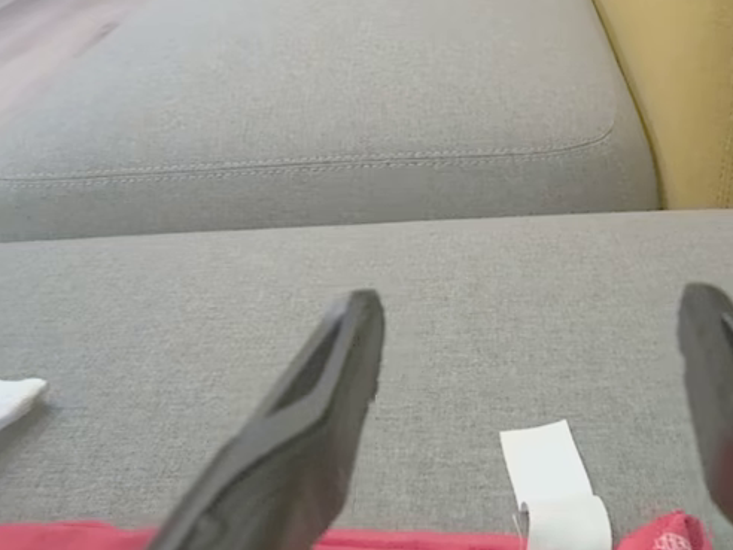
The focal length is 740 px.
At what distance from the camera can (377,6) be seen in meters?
0.731

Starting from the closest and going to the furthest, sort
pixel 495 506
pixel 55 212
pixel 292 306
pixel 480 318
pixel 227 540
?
pixel 227 540 → pixel 495 506 → pixel 480 318 → pixel 292 306 → pixel 55 212

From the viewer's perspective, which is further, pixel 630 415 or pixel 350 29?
pixel 350 29

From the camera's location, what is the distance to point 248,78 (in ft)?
2.089

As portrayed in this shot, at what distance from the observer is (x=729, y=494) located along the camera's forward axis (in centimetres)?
8.0

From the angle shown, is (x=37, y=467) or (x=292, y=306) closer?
(x=37, y=467)

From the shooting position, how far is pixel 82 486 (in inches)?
10.87

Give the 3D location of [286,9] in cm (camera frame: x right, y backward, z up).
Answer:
(-7.6, -74.5, 26.2)

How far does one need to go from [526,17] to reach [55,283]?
511mm

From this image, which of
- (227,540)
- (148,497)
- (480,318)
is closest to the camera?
(227,540)

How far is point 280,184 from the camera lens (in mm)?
569

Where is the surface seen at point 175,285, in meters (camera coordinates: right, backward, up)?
(-0.091, -0.386, -0.005)

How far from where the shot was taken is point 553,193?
541 millimetres

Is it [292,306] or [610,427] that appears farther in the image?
[292,306]

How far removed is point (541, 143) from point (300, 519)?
498 millimetres

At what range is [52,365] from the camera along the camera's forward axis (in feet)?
1.107

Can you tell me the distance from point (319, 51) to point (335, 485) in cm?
61.2

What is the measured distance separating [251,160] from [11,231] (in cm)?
19.2

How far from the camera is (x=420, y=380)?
289 mm

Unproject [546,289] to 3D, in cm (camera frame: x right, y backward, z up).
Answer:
(8.2, -32.9, -0.7)

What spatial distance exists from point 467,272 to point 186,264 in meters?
0.148

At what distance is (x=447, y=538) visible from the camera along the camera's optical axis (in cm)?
22.6

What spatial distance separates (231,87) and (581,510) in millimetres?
498
